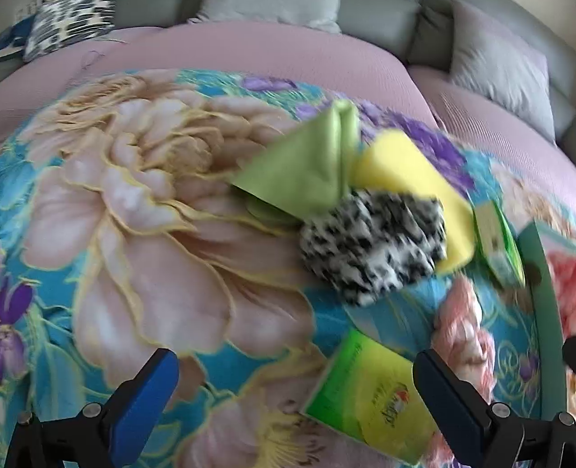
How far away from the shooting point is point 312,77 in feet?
1.164

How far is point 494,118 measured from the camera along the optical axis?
0.449m

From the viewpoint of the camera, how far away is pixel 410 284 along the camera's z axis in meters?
0.131

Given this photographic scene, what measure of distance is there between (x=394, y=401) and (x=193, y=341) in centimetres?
10.2

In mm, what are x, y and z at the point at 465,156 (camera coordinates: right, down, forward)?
(217, -104, 284)

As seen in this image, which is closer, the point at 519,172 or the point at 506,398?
the point at 506,398

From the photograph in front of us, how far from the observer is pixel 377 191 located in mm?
136

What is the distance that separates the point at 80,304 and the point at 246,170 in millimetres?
130

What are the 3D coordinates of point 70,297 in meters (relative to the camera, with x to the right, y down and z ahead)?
(-0.131, 0.032, 0.126)

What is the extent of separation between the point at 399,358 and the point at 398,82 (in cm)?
49.2

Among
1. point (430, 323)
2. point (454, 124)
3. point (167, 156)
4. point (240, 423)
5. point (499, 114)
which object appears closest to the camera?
point (240, 423)

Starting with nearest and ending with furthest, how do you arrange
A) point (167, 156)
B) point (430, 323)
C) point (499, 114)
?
point (430, 323) → point (167, 156) → point (499, 114)

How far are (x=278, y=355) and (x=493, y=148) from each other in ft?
1.623

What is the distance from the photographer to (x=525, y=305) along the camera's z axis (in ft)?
0.545

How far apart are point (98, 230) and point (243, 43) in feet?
1.468

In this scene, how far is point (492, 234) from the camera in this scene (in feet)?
0.497

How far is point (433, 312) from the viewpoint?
5.95 inches

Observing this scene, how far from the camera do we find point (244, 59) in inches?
14.61

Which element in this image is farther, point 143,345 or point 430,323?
point 430,323

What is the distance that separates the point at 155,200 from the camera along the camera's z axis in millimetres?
174

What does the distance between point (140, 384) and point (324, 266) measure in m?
0.101

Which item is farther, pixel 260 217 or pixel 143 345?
pixel 260 217

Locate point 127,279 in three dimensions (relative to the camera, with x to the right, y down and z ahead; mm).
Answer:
(-94, 24, 141)
